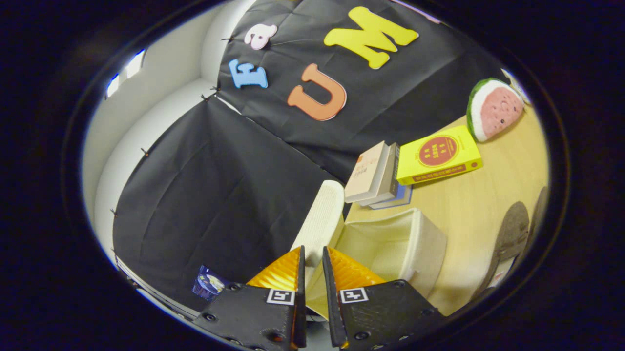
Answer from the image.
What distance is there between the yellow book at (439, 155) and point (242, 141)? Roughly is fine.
1119 mm

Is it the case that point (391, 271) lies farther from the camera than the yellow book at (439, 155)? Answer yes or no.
no

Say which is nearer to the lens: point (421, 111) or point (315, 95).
point (421, 111)

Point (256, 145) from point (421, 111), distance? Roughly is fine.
1030 mm

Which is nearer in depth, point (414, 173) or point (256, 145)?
point (414, 173)

